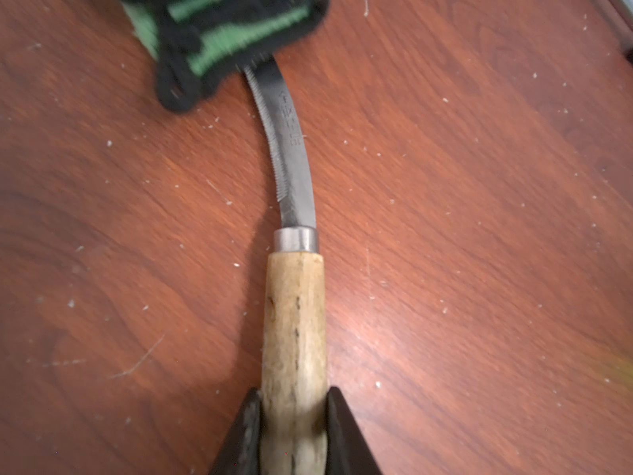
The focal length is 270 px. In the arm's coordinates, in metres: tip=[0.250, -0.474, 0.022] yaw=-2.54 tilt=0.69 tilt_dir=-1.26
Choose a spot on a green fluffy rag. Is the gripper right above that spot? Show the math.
Green fluffy rag: at (224, 37)
Where the gripper would land: (295, 396)
Offset right in the picture ~ -0.029 m
Offset up in the picture ~ 0.120 m
Picture right, in the arm's axes = (cos(yaw), sin(yaw)) = (cos(-2.54), sin(-2.54)) = (-0.824, -0.566)
Picture up, in the arm's axes = (-sin(yaw), cos(yaw)) = (0.566, -0.824)
Move = offset right * picture right + offset up * picture up = -0.029 * (-0.824, -0.566) + 0.120 * (0.566, -0.824) = (0.092, -0.082) m
New position = tip + move = (0.250, -0.474) + (0.092, -0.082) = (0.342, -0.556) m
Distance to move = sqrt(0.092**2 + (-0.082)**2) = 0.123 m
Lined up (within 0.02 m)? 0.123 >= 0.02, so no
